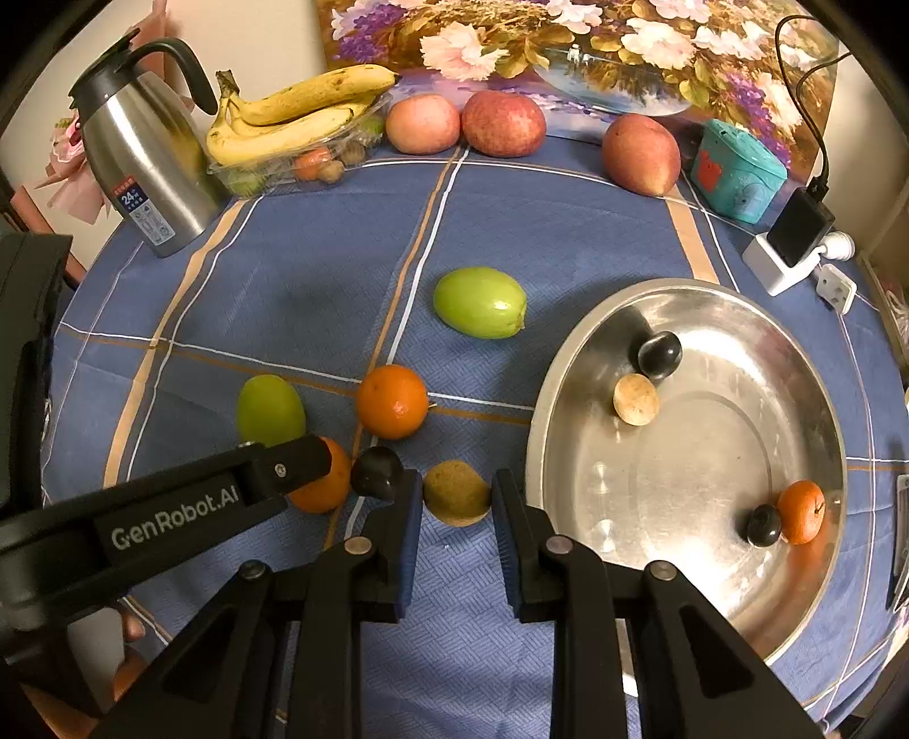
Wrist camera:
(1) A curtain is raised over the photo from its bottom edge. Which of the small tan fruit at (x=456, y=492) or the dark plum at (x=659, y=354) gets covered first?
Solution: the small tan fruit
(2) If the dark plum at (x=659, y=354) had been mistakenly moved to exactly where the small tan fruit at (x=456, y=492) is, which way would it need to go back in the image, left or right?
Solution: right
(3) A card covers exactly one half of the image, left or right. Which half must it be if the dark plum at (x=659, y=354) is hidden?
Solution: right
